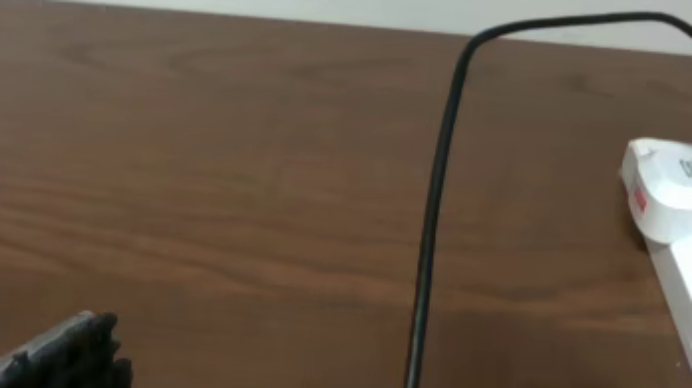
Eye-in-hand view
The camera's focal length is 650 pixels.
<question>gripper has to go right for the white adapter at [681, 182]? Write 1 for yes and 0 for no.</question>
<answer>1</answer>
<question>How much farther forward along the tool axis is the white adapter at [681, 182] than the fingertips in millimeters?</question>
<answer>218 millimeters.</answer>
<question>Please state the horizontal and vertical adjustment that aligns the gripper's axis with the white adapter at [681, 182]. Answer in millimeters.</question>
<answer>133 millimeters to the right and 91 millimeters down.</answer>
